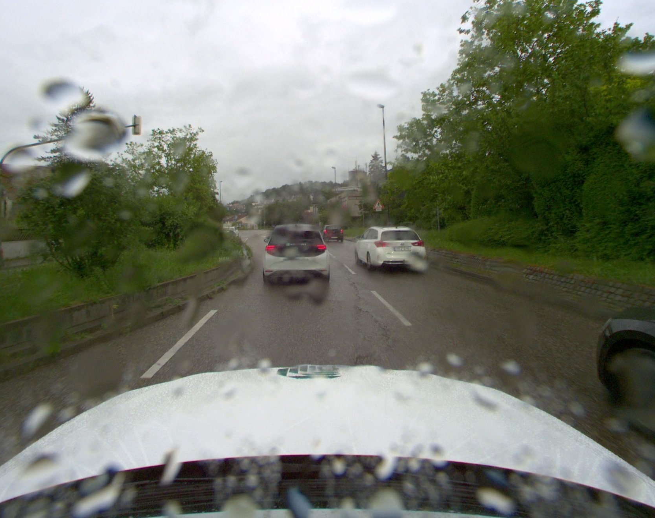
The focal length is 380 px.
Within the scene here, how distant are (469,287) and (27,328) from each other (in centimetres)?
850

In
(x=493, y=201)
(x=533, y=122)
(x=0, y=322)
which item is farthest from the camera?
(x=493, y=201)

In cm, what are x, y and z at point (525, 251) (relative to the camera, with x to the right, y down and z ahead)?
(601, -29, 1221)

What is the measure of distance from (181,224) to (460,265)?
9.13 meters

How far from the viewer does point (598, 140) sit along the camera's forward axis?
10143 millimetres

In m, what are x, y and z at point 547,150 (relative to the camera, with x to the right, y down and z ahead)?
(6.37, -3.13, 11.35)

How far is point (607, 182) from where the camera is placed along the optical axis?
30.9 feet

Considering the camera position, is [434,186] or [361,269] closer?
[361,269]

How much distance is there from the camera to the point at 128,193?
24.2 ft

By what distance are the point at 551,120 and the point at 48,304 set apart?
12.5m

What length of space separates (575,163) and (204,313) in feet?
33.3

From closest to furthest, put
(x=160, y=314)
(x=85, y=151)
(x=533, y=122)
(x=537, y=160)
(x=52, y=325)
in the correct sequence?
(x=52, y=325) → (x=160, y=314) → (x=537, y=160) → (x=533, y=122) → (x=85, y=151)

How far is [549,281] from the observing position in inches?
341

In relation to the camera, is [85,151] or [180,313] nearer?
[180,313]

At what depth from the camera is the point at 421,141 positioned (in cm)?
2330

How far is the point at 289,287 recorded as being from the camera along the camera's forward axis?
30.5 feet

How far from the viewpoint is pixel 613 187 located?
355 inches

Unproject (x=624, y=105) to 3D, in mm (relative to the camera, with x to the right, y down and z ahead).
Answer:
(7027, -3613, 9275)

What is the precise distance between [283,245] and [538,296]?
18.3 ft

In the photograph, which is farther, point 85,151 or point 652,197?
point 85,151

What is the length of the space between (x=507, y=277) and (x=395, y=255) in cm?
301

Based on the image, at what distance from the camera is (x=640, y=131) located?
8935 millimetres

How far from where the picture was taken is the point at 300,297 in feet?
27.3
